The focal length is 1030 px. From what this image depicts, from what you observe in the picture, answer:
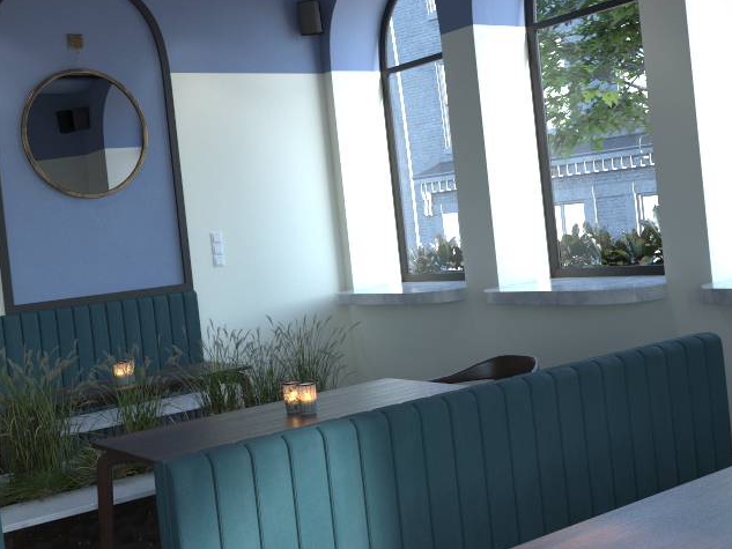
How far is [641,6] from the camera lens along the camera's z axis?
5.43 metres

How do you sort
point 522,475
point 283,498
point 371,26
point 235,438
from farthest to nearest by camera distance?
point 371,26, point 235,438, point 522,475, point 283,498

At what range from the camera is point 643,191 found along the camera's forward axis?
20.3 ft

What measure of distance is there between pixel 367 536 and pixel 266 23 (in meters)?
5.50

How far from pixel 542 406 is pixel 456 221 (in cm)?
446

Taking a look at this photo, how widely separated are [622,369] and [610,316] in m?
2.49

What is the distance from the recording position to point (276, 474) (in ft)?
8.64

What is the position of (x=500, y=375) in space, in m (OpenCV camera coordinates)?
(0.64, 0.48, 4.91)

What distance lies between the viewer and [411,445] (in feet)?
9.48

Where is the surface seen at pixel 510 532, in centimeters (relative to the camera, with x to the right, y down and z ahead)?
(43, 77, 310)

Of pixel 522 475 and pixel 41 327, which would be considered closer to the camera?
pixel 522 475

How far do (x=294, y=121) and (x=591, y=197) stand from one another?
7.90ft

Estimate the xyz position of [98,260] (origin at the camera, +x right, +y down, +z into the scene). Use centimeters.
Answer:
(-177, -9, 680)

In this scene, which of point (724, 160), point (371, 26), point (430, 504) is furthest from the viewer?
point (371, 26)

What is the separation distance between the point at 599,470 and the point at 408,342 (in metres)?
4.08

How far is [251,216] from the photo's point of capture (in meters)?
7.48

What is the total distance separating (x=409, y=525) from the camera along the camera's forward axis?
288cm

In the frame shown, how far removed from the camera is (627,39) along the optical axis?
242 inches

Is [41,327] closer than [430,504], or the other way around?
[430,504]

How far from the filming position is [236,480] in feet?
8.41

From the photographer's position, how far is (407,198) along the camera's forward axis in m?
8.01

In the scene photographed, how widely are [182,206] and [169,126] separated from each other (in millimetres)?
559

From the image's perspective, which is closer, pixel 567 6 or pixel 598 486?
pixel 598 486
